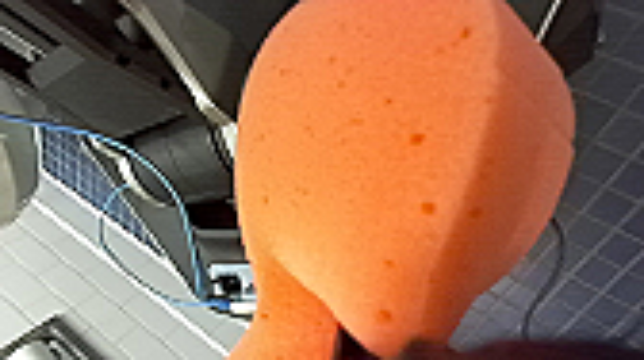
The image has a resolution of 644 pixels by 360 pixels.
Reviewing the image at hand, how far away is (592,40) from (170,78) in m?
0.352

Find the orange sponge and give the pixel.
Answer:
(404, 166)

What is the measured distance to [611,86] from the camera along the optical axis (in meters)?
0.464

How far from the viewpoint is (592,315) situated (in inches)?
22.90

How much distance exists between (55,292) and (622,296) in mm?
1328

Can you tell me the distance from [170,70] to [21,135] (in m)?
0.489

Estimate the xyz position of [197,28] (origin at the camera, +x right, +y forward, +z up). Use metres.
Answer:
(-0.090, 0.259, 0.120)

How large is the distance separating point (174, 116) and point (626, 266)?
27.42 inches

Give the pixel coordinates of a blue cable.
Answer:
(185, 216)

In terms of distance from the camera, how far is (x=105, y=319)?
3.113 feet

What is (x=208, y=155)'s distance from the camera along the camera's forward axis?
28.9 cm

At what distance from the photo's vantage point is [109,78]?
240mm

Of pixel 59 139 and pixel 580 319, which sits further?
pixel 59 139

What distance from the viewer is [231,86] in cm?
27.0

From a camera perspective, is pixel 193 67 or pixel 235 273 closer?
pixel 193 67

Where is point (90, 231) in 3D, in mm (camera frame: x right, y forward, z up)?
(-741, 1108, -162)

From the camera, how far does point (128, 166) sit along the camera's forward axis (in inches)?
13.63

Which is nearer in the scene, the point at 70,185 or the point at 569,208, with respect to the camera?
the point at 569,208

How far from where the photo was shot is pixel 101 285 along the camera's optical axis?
3.307ft
